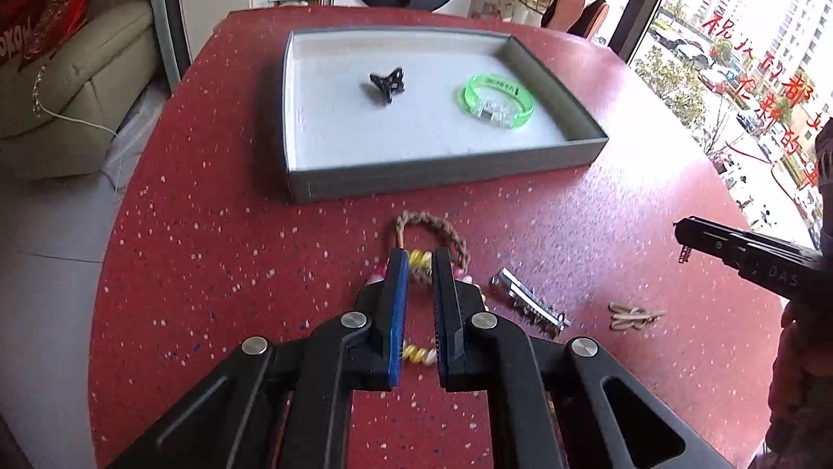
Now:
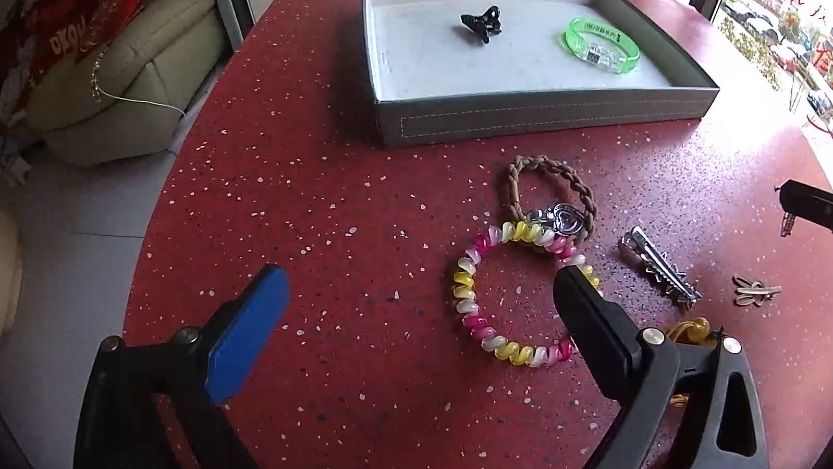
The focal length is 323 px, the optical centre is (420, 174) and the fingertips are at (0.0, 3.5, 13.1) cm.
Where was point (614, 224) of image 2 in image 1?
[487, 266]
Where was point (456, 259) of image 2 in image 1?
[351, 297]
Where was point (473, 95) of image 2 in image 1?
[366, 164]
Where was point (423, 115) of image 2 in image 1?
[325, 180]
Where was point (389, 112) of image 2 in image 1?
[297, 178]
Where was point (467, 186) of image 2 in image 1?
[361, 238]
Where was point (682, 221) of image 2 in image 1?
[556, 261]
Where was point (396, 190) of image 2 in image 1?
[305, 240]
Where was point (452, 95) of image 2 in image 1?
[349, 164]
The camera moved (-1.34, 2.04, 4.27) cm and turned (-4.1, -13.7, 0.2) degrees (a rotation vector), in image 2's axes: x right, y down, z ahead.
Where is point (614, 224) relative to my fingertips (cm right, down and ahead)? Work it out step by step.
Match in image 1: (487, 266)
Lens distortion: too large to triangulate
Depth ≈ 15.6 cm
Right of the camera ≈ 10.9 cm
Down from the camera ≈ 2.8 cm
From the fingertips = (right, down, depth) − fingertips = (10.9, 2.8, 15.6) − (0.0, 3.5, 13.1) = (10.9, -0.7, 2.5) cm
Would closing now pinch that exact spot? no
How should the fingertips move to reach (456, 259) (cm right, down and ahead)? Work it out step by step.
Match in image 1: (351, 297)
Lens distortion: too large to triangulate
Depth ≈ 14.9 cm
Right of the camera = (x − centre x) × depth ÷ focal length = (456 − 420) × 14.9 ÷ 323 = 1.7 cm
Down from the camera = (y − centre y) × depth ÷ focal length = (259 − 174) × 14.9 ÷ 323 = 3.9 cm
From the fingertips = (right, down, depth) − fingertips = (1.7, 3.9, 14.9) − (0.0, 3.5, 13.1) = (1.7, 0.4, 1.8) cm
Would closing now pinch that exact spot? no
